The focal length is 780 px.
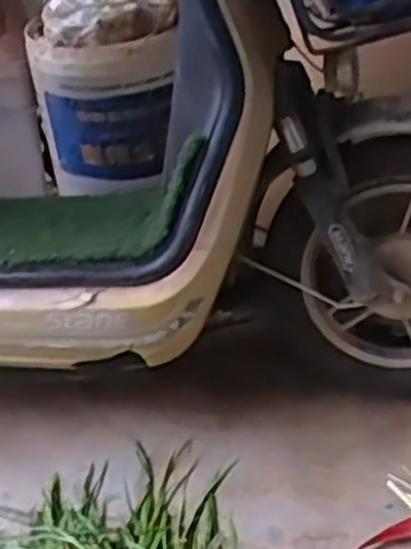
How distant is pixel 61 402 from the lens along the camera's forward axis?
1.179 meters

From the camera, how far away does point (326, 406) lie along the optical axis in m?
1.099

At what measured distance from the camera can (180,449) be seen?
1.058 m

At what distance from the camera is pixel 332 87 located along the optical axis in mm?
948

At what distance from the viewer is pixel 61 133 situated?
1.246 m

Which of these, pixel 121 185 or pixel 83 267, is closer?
pixel 83 267

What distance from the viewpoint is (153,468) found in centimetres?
104.2

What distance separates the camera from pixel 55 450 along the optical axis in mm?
1092

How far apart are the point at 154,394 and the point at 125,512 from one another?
22.2 centimetres

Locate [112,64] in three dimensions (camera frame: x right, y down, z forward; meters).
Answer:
(-0.126, -0.284, 1.118)

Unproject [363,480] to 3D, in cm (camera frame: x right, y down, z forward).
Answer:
(20.2, 26.4, 97.0)

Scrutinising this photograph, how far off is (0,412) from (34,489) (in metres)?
0.180

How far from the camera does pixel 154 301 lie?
36.90 inches

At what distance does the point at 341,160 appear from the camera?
0.944m

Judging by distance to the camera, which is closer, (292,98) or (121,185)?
(292,98)

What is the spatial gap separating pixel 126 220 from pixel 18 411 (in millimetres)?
364

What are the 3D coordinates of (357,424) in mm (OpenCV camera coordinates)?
(213, 211, 1067)

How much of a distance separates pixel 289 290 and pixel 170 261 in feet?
0.595

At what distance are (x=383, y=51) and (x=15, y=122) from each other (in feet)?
2.241

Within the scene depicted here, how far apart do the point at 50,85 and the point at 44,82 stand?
0.013 m

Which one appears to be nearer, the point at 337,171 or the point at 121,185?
the point at 337,171
